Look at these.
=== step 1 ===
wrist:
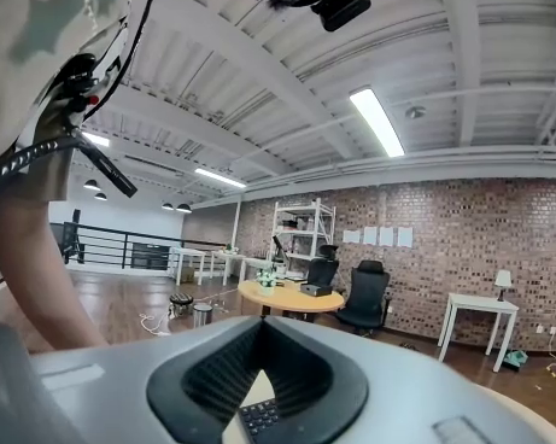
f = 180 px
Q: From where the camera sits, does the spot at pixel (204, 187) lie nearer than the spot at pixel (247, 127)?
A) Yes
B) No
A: B
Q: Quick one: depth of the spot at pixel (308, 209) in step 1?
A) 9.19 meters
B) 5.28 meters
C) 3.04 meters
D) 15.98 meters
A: C
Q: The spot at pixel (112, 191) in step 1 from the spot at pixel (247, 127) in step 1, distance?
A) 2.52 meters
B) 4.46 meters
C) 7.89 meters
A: B
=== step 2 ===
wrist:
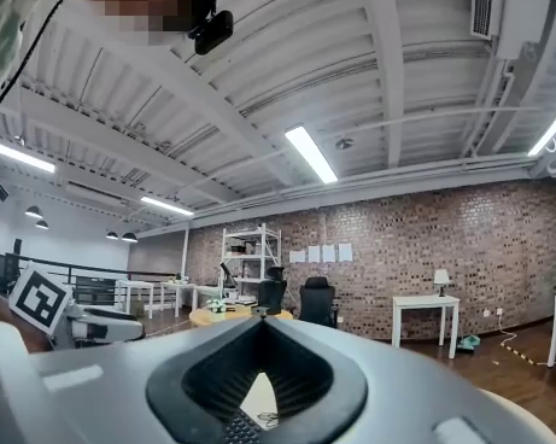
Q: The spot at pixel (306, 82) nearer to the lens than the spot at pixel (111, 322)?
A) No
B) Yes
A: A
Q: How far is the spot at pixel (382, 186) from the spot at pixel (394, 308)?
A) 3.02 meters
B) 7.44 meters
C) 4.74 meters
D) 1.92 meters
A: D
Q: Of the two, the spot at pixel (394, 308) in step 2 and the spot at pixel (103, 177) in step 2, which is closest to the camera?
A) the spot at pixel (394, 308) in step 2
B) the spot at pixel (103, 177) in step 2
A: A
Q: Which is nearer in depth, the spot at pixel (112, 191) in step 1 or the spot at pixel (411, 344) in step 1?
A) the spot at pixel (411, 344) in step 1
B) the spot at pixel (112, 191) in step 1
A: A
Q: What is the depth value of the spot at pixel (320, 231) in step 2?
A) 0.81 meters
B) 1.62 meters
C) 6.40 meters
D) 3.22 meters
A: D
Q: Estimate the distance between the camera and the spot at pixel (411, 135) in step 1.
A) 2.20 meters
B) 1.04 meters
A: A
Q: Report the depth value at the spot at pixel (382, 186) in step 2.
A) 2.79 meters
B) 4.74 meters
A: A
